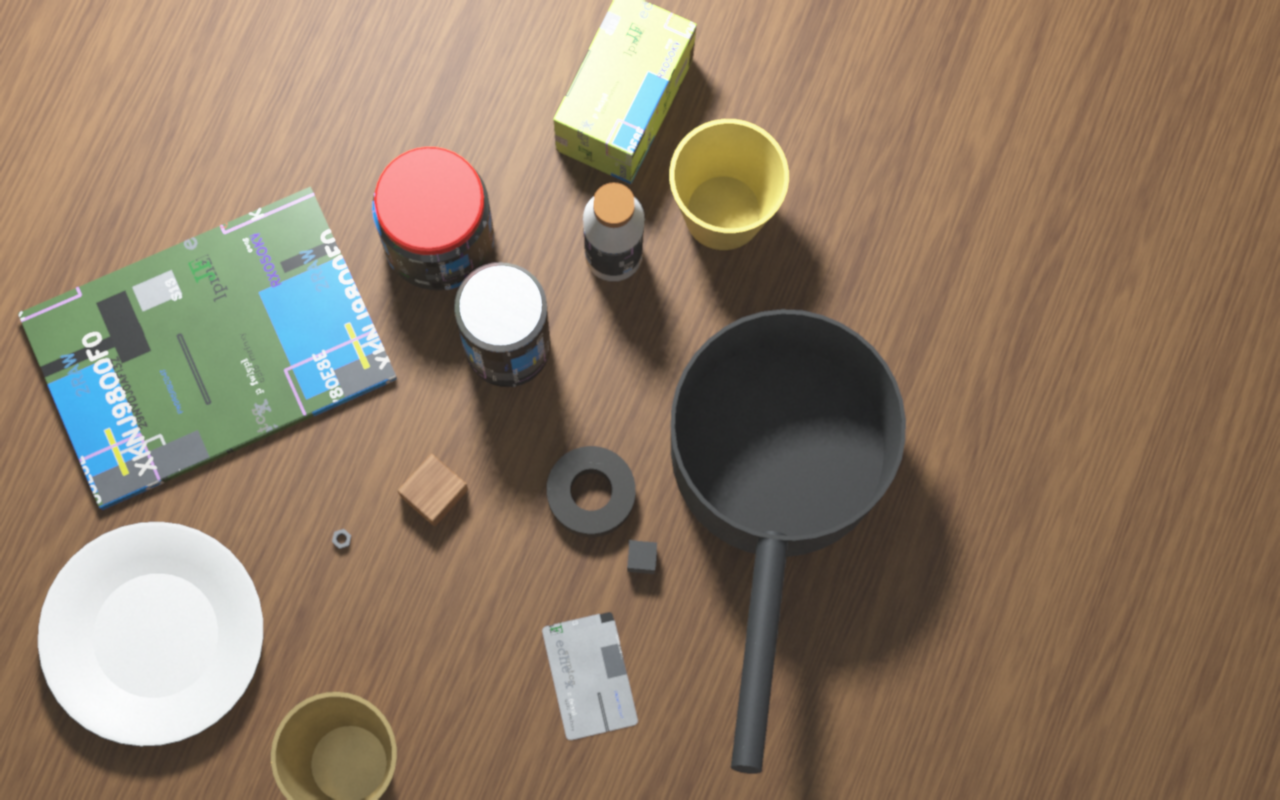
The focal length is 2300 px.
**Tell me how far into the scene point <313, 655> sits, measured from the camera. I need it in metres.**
1.71 m

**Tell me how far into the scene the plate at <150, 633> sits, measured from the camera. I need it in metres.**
1.71 m

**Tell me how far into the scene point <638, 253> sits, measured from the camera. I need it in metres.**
1.74 m

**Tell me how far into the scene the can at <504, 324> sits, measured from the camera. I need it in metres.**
1.64 m

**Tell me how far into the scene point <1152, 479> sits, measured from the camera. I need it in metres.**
1.75 m

